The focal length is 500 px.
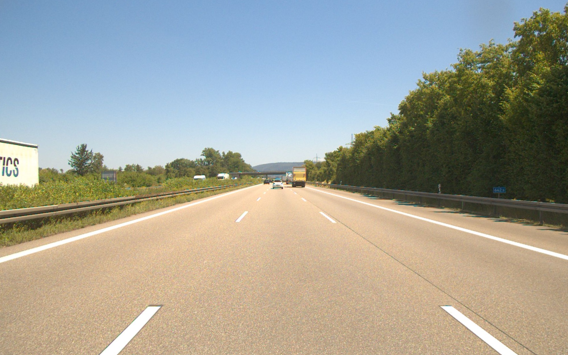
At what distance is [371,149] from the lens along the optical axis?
64370 millimetres

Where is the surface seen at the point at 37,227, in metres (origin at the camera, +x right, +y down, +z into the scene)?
(-6.99, 1.36, 14.18)

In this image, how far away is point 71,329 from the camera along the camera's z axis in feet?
16.5

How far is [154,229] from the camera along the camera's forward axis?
14.9 meters

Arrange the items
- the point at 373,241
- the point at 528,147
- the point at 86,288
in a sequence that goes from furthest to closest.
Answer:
the point at 528,147 → the point at 373,241 → the point at 86,288

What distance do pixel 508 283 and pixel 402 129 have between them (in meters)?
42.2

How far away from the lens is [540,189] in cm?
2446

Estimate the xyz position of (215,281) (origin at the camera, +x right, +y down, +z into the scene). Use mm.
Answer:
(-1020, 1475, 7362)

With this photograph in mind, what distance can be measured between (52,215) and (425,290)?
11.4m

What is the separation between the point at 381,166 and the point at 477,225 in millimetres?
43046

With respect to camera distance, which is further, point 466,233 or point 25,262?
point 466,233

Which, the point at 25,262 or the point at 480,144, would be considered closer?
the point at 25,262

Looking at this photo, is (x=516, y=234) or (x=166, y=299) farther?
(x=516, y=234)

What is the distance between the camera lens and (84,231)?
562 inches

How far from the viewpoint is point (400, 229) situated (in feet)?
50.6

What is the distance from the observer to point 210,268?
8.43 metres

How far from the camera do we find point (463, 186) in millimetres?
32866

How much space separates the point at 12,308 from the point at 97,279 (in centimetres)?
174

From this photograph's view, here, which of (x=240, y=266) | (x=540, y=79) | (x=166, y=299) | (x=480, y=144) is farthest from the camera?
(x=480, y=144)

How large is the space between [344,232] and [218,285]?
25.5 ft

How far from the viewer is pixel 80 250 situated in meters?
10.6

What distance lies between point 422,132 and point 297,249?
33314 mm

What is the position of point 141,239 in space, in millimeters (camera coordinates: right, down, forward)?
(-3560, 1488, 12438)
